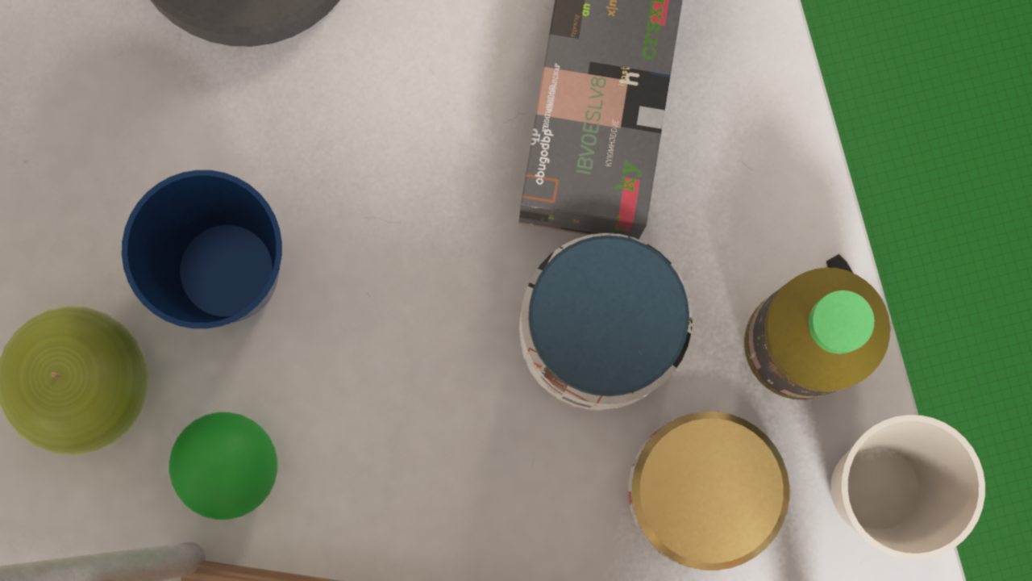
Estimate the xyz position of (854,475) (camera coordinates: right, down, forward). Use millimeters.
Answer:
(186, 102, 1067)

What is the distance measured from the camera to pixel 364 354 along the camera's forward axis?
3.526 ft

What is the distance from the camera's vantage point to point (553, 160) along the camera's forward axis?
1.02 meters

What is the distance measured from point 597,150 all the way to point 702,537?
21.3 centimetres

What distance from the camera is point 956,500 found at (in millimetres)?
1006

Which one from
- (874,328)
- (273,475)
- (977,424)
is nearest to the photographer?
(874,328)

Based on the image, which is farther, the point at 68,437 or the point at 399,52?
the point at 399,52

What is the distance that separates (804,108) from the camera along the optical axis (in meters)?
1.09

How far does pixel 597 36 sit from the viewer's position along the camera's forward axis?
1.02 meters

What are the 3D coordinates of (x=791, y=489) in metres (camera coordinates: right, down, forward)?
(0.152, 0.110, 1.070)

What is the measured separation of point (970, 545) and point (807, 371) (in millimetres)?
760

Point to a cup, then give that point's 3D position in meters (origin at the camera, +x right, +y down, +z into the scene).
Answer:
(202, 249), at (-0.174, -0.023, 1.076)

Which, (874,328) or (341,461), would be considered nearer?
(874,328)

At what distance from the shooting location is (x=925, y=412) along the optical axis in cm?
168.5

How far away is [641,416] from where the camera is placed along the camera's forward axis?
1073mm

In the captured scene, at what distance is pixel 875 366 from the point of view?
983 millimetres

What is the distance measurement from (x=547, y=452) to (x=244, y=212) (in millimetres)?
211

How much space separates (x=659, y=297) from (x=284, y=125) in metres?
0.25

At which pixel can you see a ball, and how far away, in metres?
(222, 466), 1.010 metres
